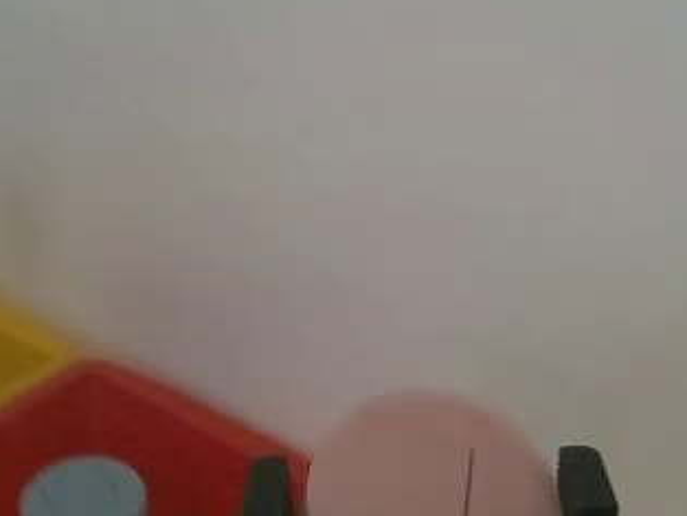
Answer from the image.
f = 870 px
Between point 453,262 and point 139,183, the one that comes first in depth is point 453,262.
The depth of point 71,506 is 35.8 centimetres.
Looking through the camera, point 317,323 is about 40.6 centimetres away.
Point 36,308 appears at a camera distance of 52.2 centimetres.
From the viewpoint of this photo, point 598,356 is 33.3 centimetres away.
